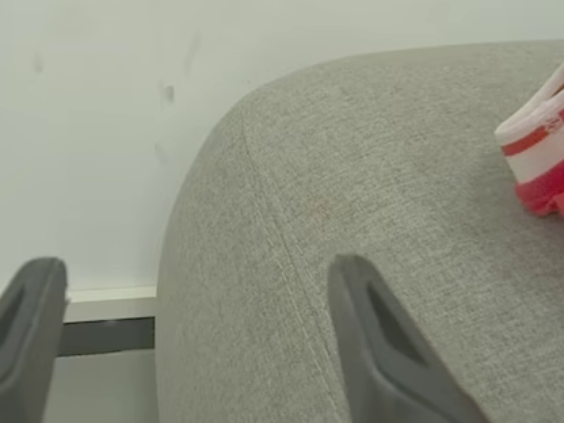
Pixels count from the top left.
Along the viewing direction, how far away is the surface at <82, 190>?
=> 49.0 cm
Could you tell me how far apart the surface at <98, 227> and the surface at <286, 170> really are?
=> 29.8 cm
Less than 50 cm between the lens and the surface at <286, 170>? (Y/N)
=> Y
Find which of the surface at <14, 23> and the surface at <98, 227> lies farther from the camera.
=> The surface at <98, 227>
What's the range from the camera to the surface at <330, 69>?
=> 31.3 cm
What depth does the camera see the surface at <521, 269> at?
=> 18.1 cm
